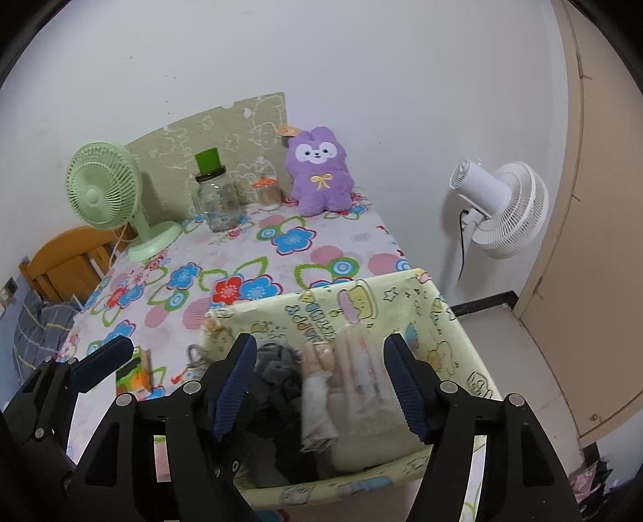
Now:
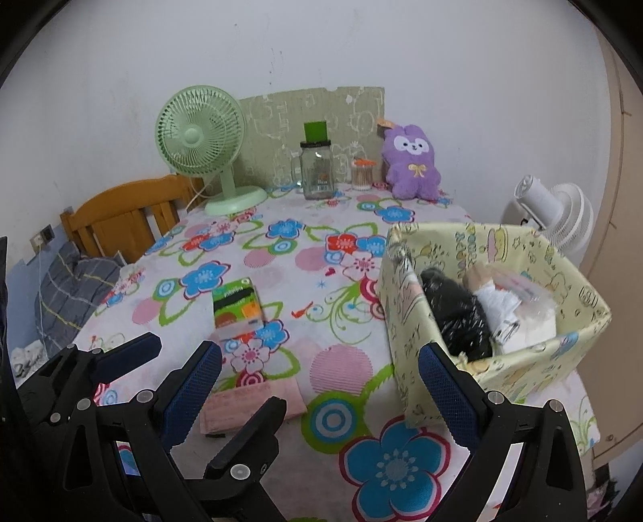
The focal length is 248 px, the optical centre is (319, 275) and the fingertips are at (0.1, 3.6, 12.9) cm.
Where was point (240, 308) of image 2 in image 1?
[130, 380]
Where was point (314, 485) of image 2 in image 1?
out of view
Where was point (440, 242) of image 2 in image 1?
[269, 319]
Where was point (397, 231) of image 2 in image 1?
[213, 318]
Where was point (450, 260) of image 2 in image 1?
[291, 332]
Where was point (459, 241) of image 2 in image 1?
[293, 313]
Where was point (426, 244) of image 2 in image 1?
[254, 323]
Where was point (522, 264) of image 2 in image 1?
[409, 314]
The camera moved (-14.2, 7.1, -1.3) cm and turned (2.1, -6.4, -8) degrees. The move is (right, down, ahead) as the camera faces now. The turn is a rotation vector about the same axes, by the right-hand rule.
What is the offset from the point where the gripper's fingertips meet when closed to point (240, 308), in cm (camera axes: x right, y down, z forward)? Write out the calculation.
Same point in image 1: (130, 380)
Lens distortion: too large to triangulate
Depth by eye ≈ 25.7 cm
Right of the camera ≈ -8.5 cm
Down from the camera ≈ 3.5 cm
Offset = (right, down, depth) − fingertips = (-8.5, 3.5, 25.7) − (0.1, 3.6, 12.9) = (-8.6, -0.1, 12.8) cm
Would closing now pinch that exact spot? no
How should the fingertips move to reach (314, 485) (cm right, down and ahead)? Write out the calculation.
Same point in image 1: out of view, so can't triangulate
Depth by eye ≈ 13.1 cm
Right of the camera ≈ -0.3 cm
Down from the camera ≈ 15.2 cm
Offset = (right, down, depth) − fingertips = (-0.3, 15.2, 13.1) − (0.1, 3.6, 12.9) = (-0.4, 11.6, 0.2) cm
Would closing now pinch that exact spot? no
